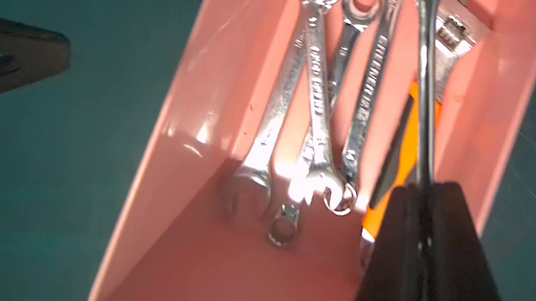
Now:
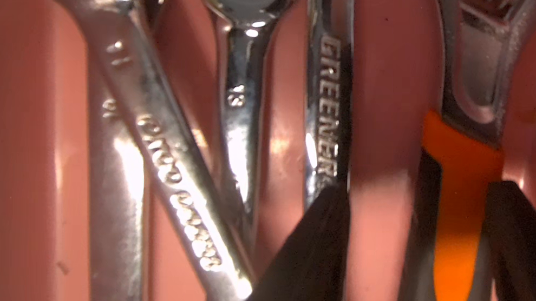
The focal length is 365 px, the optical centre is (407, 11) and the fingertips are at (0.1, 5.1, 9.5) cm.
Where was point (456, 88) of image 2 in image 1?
[426, 69]
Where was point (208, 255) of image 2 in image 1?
[316, 109]
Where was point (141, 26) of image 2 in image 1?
[322, 15]
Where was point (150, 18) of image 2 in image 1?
[324, 13]
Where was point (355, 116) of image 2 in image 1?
[385, 74]
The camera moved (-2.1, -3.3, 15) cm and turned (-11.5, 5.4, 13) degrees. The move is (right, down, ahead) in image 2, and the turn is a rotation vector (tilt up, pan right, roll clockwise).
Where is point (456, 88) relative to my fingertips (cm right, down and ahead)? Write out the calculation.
In image 1: (426, 69)
Lens distortion: small
Corrected for the turn = (426, 69) rotated by (11.5, -5.4, -13) degrees = (396, -6)
Parallax in y = -6 - 88 = -94 px
Pixels from centre = -6 - 11 = -17 px
Depth = (focal length * move down - pixels from centre * move ahead) / parallax = (365 * (-3.3) - (-17) * 15) / (-94) = (-1204.5 - (-255)) / (-94) = -949.5 / (-94) = 10.1 cm
Right of the camera = (x - centre x) * depth / focal length = (456 - 407) * 10.1 / 365 = 1.4 cm
Down from the camera = (y - centre y) * depth / focal length = (88 - 11) * 10.1 / 365 = 2.1 cm
Offset = (right, down, depth) - fingertips = (1.4, 2.1, 10.1) - (0.1, 5.1, 9.5) = (1.3, -3.0, 0.6) cm
Is that point where the fingertips would close? no
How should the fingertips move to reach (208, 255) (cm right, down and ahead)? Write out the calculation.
In image 1: (316, 109)
Lens distortion: small
Corrected for the turn = (316, 109) rotated by (11.5, -5.4, -13) degrees = (299, 57)
Parallax in y = 57 - 255 = -198 px
Pixels from centre = 57 - 11 = 46 px
Depth = (focal length * move down - pixels from centre * move ahead) / parallax = (365 * (-3.3) - 46 * 15) / (-198) = (-1204.5 - 690) / (-198) = -1894.5 / (-198) = 9.6 cm
Right of the camera ≈ -5.3 cm
Down from the camera ≈ 6.0 cm
Offset = (right, down, depth) - fingertips = (-5.3, 6.0, 9.6) - (0.1, 5.1, 9.5) = (-5.4, 0.9, 0.1) cm
Is that point where the fingertips would close? no
